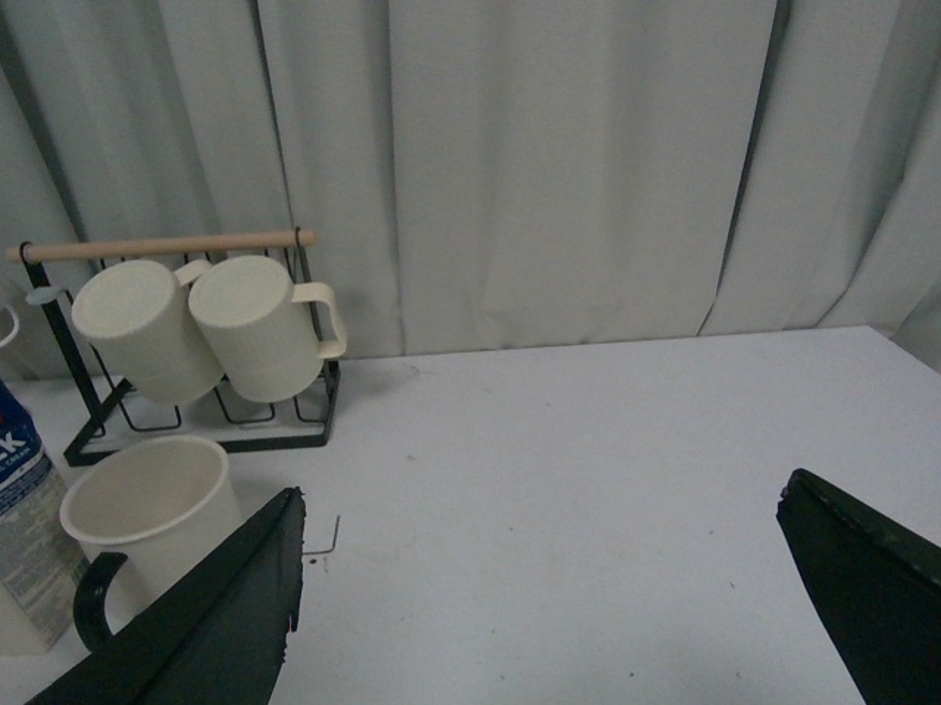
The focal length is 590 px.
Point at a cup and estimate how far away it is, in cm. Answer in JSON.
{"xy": [250, 312], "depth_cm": 41.9}
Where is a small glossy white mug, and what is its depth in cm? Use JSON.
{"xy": [158, 505], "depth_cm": 40.6}
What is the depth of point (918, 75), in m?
0.513
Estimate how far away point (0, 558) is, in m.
0.315
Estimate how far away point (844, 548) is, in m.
0.083
